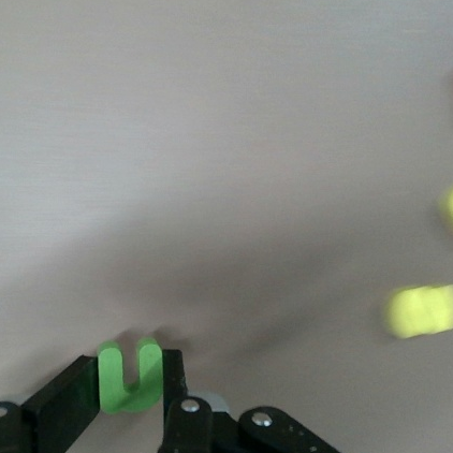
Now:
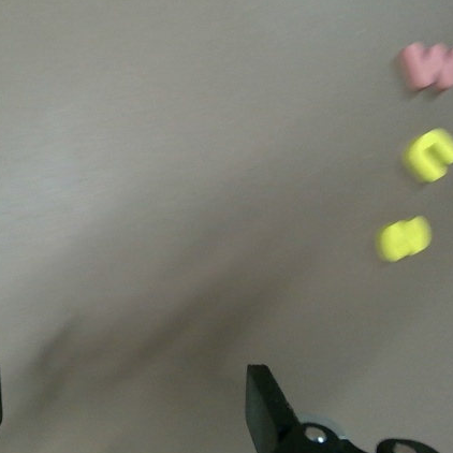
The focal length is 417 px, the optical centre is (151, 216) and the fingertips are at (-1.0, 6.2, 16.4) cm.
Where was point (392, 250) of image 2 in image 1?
[405, 323]
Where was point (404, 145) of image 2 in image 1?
[445, 188]
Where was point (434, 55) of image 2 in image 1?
out of view
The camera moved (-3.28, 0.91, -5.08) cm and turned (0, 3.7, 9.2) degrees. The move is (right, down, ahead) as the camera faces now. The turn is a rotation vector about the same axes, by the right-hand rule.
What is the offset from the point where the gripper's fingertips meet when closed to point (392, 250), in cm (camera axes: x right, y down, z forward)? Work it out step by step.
Same point in image 1: (405, 323)
Lens distortion: small
With the camera's turn undone = (405, 323) rotated by (0, -3.7, -9.2) degrees = (383, 281)
Parallax in y = 281 - 250 = 31 px
Pixels from centre = 281 - 216 = 65 px
Depth = (focal length · move down - pixels from centre · move ahead) / parallax = (417 · 0.91 - 65 · (-5.08)) / 31 = (379.47 - (-330.2)) / 31 = 709.67 / 31 = 22.9 cm
Right of the camera ≈ 13.4 cm
Down from the camera ≈ 1.9 cm
From the fingertips = (right, down, depth) - fingertips = (13.4, 1.9, 22.9) - (-1.0, 6.2, 16.4) = (14.4, -4.3, 6.5) cm
Between the fingers? no
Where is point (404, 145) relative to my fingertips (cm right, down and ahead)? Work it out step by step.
Same point in image 1: (445, 188)
Lens distortion: small
With the camera's turn undone = (445, 188) rotated by (0, -3.7, -9.2) degrees = (399, 147)
Parallax in x = 399 - 404 = -5 px, too small to triangulate
Depth by eye ≈ 23.7 cm
Right of the camera = (x - centre x) · depth / focal length = (404 - 151) · 23.7 / 417 = 14.4 cm
Down from the camera = (y - centre y) · depth / focal length = (145 - 216) · 23.7 / 417 = -4.0 cm
From the fingertips = (right, down, depth) - fingertips = (14.4, -4.0, 23.7) - (-1.0, 6.2, 16.4) = (15.4, -10.2, 7.3) cm
Between the fingers? no
